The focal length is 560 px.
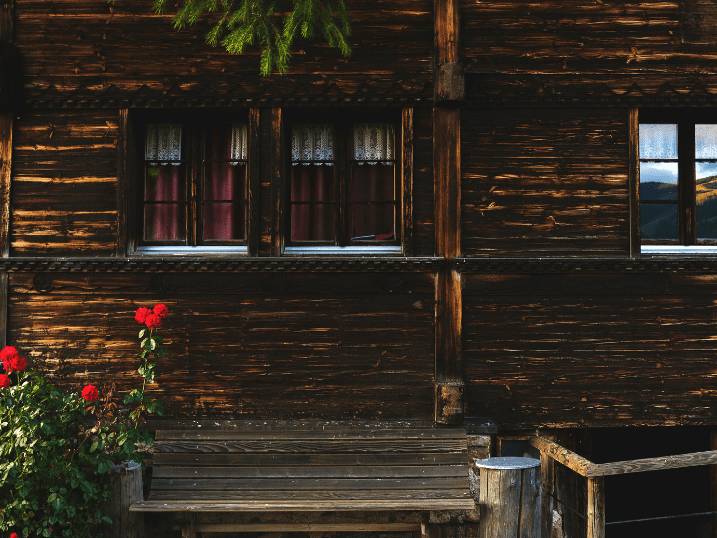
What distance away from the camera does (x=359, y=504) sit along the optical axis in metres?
4.57

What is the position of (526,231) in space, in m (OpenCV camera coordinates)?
(1.62, -0.36, 5.46)

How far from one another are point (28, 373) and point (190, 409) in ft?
4.96

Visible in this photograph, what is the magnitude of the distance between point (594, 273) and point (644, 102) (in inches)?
67.7

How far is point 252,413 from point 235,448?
0.37 m

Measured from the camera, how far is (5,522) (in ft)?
12.2

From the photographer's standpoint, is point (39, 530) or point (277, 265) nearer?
point (39, 530)

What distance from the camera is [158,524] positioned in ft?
17.1

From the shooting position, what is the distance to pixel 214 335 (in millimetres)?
5328

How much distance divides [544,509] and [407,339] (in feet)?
6.93

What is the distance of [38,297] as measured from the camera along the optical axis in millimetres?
5308

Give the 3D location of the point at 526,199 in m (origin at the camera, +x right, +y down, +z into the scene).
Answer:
(1.62, -0.67, 5.46)

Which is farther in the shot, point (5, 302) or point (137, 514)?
point (5, 302)

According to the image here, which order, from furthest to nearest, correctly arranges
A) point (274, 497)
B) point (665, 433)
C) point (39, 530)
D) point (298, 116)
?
point (665, 433)
point (298, 116)
point (274, 497)
point (39, 530)

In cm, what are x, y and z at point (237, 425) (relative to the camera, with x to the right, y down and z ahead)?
(-113, 146, 526)

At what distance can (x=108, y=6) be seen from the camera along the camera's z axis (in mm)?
5370

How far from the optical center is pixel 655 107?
552 cm

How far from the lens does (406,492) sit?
189 inches

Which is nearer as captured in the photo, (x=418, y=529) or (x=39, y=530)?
(x=39, y=530)

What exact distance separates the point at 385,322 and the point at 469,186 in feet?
5.03

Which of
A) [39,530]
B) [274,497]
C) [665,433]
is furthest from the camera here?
[665,433]

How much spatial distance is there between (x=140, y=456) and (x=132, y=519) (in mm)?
462

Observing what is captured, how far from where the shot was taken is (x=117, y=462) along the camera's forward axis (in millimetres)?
4203
